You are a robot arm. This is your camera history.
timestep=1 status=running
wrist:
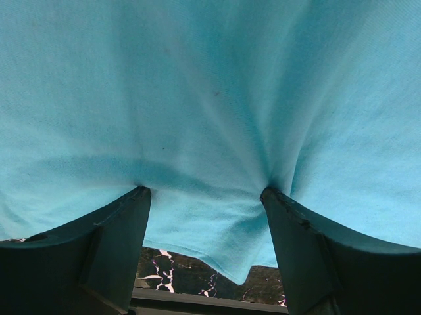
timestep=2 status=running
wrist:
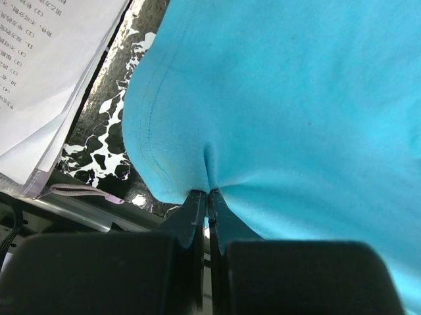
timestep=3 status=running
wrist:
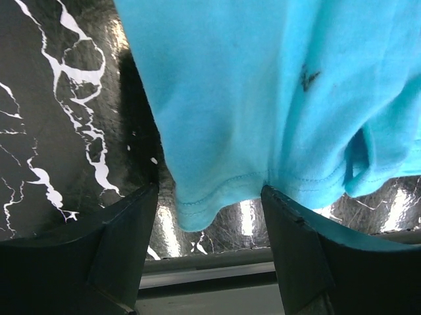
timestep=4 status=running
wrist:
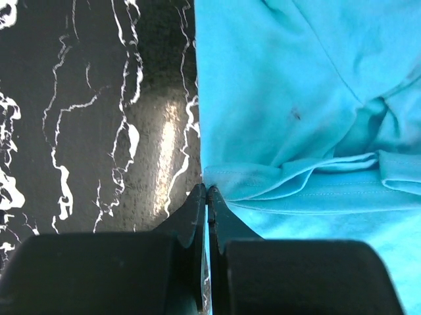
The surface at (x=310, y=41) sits 14.7cm from the camera.
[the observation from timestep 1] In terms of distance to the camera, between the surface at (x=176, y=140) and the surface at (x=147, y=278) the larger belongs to the surface at (x=147, y=278).
